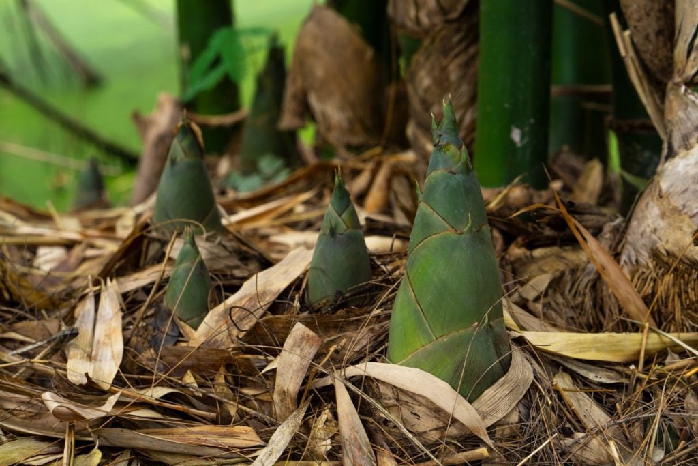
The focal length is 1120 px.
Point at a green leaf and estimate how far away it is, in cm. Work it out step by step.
Pixel: (208, 56)
Endpoints: (190, 85), (226, 27)
Size in the image = √((226 - 190)² + (85 - 27)²) = 68 px
True size ≈ 11.7 cm
Depth = focal length · true size / size in the image = 1120 · 11.7 / 68 = 192.7 cm
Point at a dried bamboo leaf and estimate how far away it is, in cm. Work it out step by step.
Pixel: (422, 389)
Endpoints: (348, 367), (484, 421)
Size in the image = √((484 - 348)² + (421 - 367)²) = 146 px
True size ≈ 13.6 cm
Depth = focal length · true size / size in the image = 1120 · 13.6 / 146 = 104.3 cm
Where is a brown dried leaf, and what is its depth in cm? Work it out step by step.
Pixel: (333, 83)
Endpoints: (315, 6), (350, 144)
Size in the image = √((350 - 315)² + (144 - 6)²) = 142 px
True size ≈ 23.3 cm
Depth = focal length · true size / size in the image = 1120 · 23.3 / 142 = 183.8 cm
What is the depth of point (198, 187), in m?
1.360
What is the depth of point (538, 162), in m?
1.419
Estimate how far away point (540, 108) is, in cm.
139.6
